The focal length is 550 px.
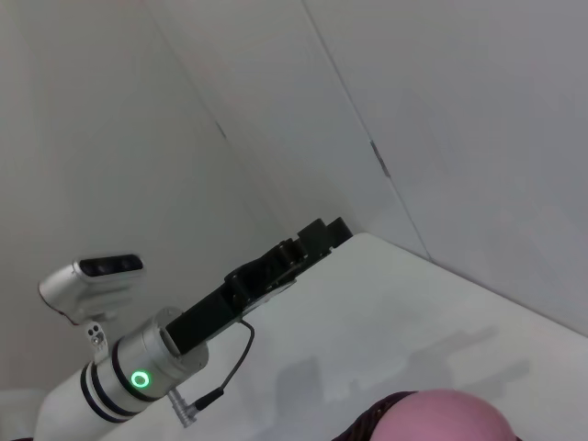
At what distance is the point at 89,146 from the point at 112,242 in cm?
17.7

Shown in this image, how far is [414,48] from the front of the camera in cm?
43.6

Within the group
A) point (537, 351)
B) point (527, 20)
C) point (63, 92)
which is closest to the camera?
point (527, 20)

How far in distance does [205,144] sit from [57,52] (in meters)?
0.29

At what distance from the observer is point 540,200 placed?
0.42 m

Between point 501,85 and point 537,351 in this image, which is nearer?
point 501,85

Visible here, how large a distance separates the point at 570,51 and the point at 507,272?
259 millimetres

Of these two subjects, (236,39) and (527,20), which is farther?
(236,39)

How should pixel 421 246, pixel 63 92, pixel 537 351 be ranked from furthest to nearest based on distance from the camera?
pixel 63 92 → pixel 421 246 → pixel 537 351

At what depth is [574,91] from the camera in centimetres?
33.6

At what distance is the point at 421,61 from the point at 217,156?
2.289 feet

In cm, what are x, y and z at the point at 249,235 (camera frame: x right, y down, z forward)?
(-10.6, 2.9, 116.3)

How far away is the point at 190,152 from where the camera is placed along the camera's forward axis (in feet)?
3.48

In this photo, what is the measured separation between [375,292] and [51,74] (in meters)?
0.64

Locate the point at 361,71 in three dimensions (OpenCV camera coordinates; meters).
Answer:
(0.057, -0.141, 0.524)

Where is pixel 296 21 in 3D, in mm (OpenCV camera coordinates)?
(-4, -205, 573)

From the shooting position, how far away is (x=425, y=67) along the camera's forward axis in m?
0.44

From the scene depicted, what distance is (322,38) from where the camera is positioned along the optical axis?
1.802 feet

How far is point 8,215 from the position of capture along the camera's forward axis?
94.1 cm

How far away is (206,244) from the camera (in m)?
1.12

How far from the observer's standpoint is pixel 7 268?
0.96 metres

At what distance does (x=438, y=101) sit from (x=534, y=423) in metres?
0.27
